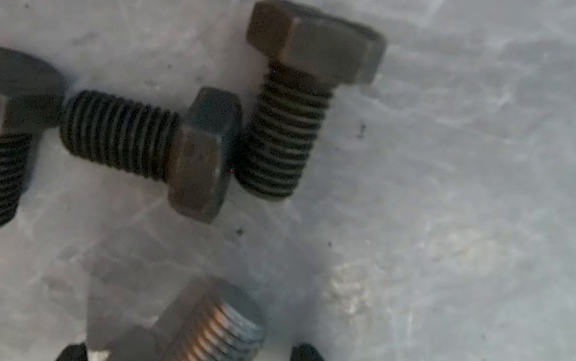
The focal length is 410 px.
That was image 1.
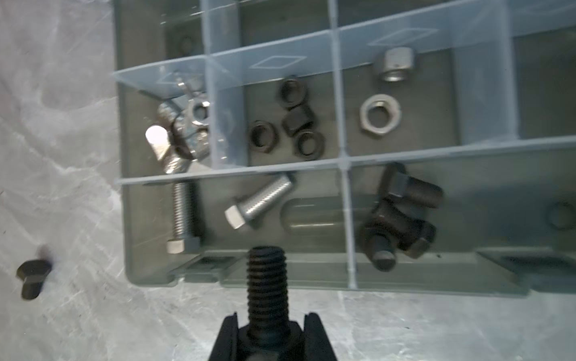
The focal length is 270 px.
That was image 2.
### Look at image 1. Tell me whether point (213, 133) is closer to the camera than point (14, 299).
Yep.

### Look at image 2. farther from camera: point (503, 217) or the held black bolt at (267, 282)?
point (503, 217)

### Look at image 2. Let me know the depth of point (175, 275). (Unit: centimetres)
17.1

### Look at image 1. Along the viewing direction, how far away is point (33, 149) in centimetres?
8.3

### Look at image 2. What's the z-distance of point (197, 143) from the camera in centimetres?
18.9

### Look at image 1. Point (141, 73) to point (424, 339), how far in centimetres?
8.7

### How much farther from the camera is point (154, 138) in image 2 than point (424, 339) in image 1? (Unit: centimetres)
8.2

